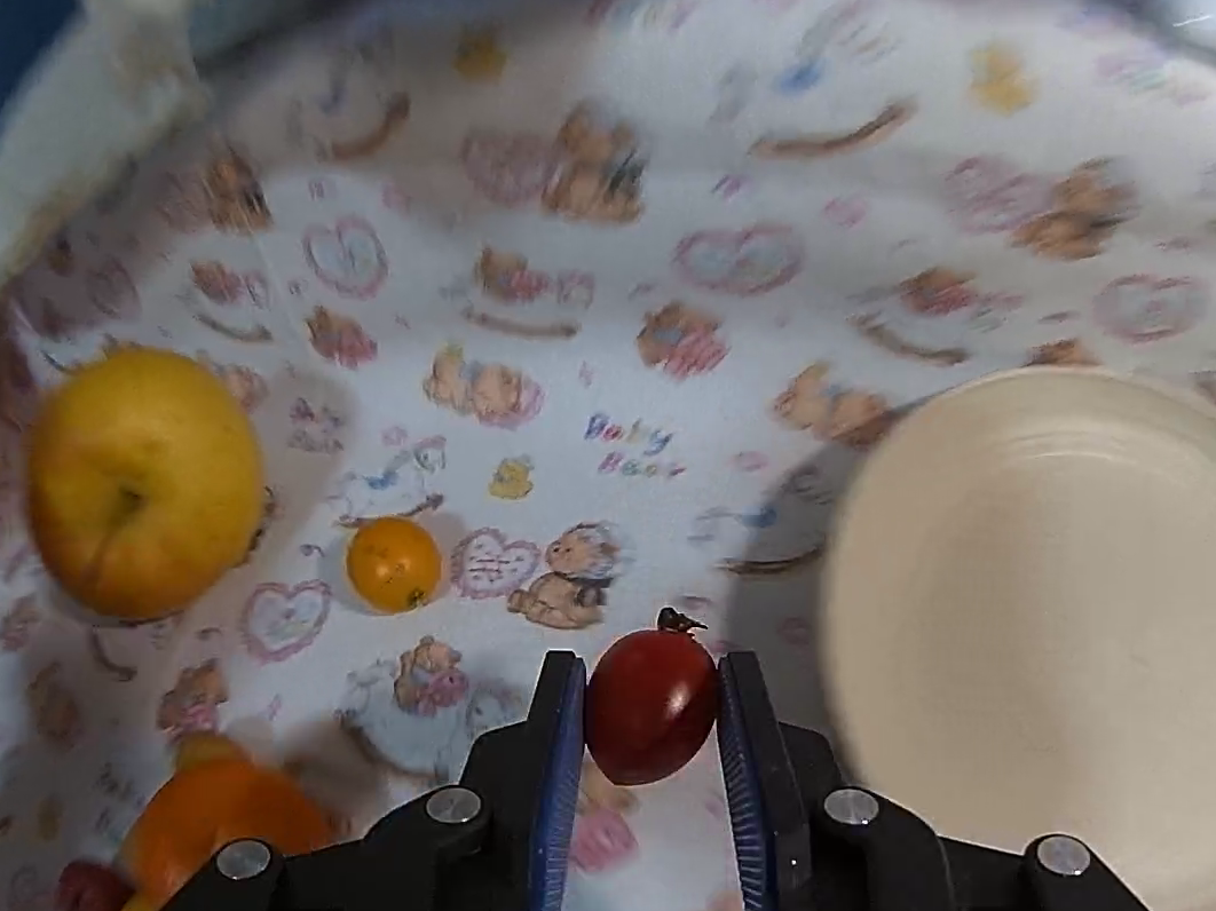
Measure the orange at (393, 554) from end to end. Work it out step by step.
True size ≈ 2.7 cm
Endpoints: (393, 517), (393, 611)
Size in pixels = 611 − 517 = 94 px
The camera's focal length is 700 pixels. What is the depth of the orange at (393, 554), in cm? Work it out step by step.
Distance = focal length × true size ÷ size in pixels = 700 × 2.7 ÷ 94 = 20.1 cm
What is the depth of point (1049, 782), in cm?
14.6
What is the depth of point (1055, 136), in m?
0.137
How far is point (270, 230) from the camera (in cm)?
21.0
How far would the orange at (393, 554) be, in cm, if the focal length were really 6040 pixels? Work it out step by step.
Distance = focal length × true size ÷ size in pixels = 6040 × 2.7 ÷ 94 = 173.5 cm
